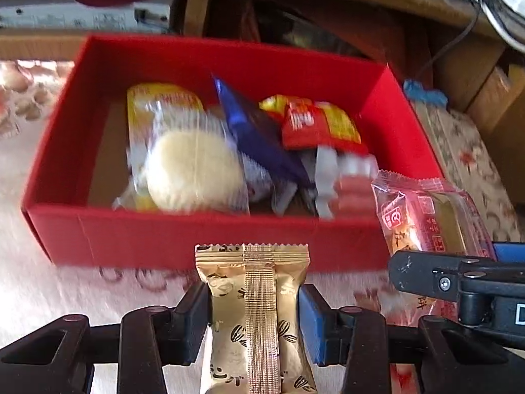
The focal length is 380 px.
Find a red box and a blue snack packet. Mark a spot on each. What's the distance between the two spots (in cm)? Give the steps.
Red box: at (78, 173), depth ≈ 26.6 cm
Blue snack packet: at (256, 134), depth ≈ 23.8 cm
Gap in the image plane ≈ 13.7 cm
Depth gap = 26.6 − 23.8 = 2.8 cm
Straight-line distance = √(gap in the image plane² + depth gap²) = √(13.7² + 2.8²) = 14.0 cm
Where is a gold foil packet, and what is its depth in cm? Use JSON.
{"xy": [256, 356], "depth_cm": 13.2}
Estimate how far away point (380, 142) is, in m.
0.346
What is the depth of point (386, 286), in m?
0.278
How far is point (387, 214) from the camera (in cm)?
17.3
